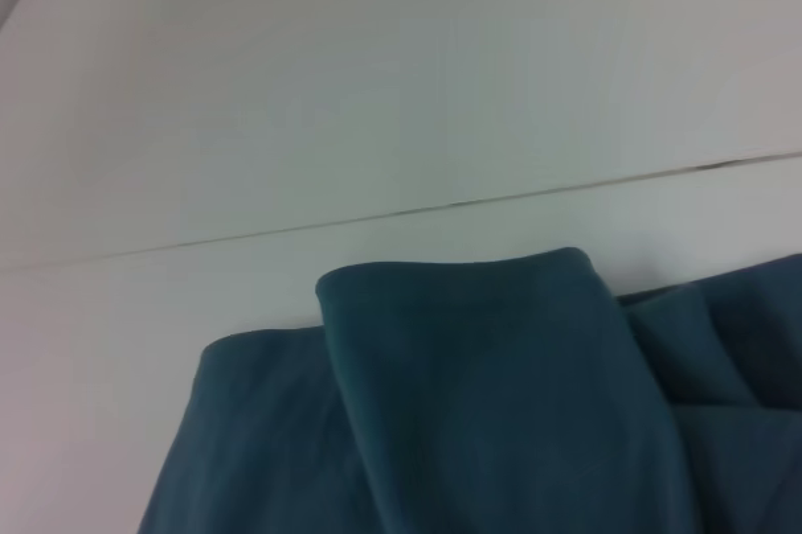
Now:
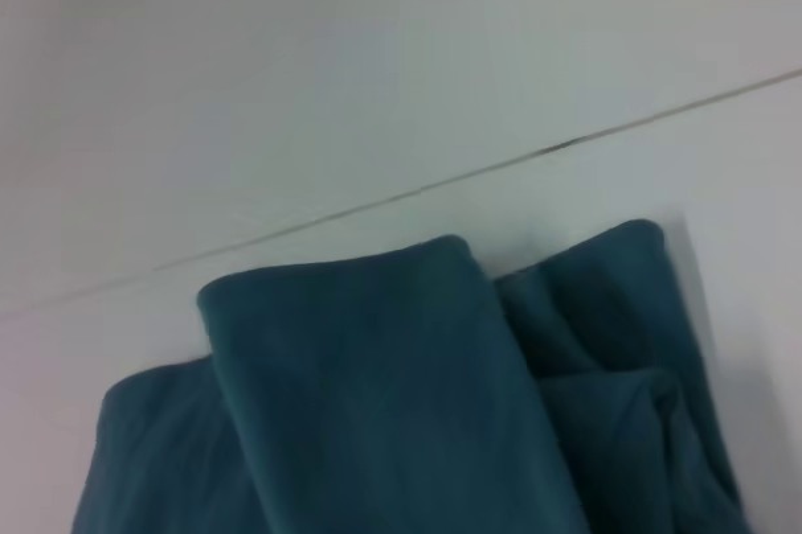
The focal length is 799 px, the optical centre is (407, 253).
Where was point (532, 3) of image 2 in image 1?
[697, 12]
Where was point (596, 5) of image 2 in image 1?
[770, 23]
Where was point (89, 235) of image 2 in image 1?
[193, 190]
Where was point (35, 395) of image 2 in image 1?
[122, 341]
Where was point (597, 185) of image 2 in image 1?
[758, 211]
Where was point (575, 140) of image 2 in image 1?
[735, 161]
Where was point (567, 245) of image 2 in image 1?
[718, 269]
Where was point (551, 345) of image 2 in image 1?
[707, 373]
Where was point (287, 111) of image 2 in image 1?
[414, 93]
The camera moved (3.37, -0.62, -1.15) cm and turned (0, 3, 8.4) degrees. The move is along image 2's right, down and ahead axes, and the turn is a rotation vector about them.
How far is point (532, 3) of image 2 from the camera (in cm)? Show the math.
Same point in image 1: (697, 12)
Lens distortion: small
Without the rotation = (697, 12) rotated by (0, -3, -8.4) degrees = (613, -20)
Disparity in x = 613 - 532 = 81 px
Pixels from centre = 613 - 407 = 206 px
Depth = (focal length * move right - pixels from centre * move ahead) / disparity = (799 * 3.37 - 206 * (-1.15)) / 81 = (2692.63 - (-236.9)) / 81 = 2929.53 / 81 = 36.2 cm
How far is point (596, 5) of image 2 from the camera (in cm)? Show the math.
Same point in image 1: (770, 23)
Lens distortion: small
Without the rotation = (770, 23) rotated by (0, -3, -8.4) degrees = (684, -19)
Disparity in x = 684 - 596 = 88 px
Pixels from centre = 684 - 407 = 277 px
Depth = (focal length * move right - pixels from centre * move ahead) / disparity = (799 * 3.37 - 277 * (-1.15)) / 88 = (2692.63 - (-318.55)) / 88 = 3011.18 / 88 = 34.2 cm
